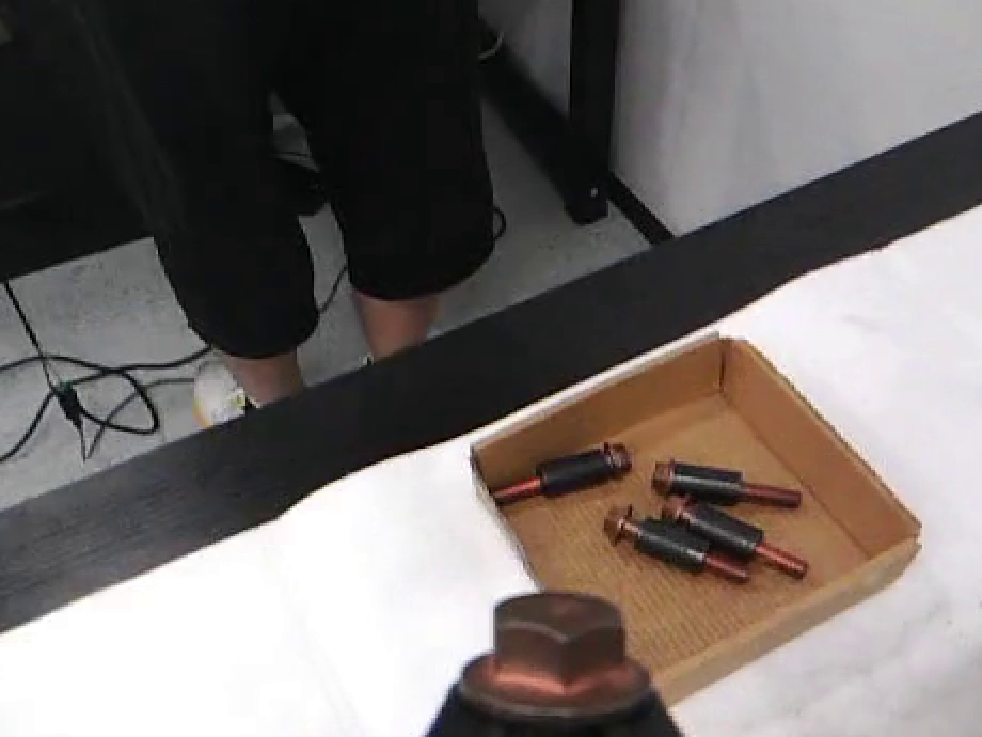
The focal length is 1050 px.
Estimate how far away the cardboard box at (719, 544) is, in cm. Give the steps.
True size ≈ 15.8 cm
Edge pixels: (625, 377), (777, 647)
Size in pixels = sqrt((777 - 625)^2 + (647 - 377)^2) = 310 px
Depth = focal length * true size / size in pixels = 1050 * 15.8 / 310 = 53.5 cm
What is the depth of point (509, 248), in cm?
169.1
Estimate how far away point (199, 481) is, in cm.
55.5
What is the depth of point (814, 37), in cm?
114.0
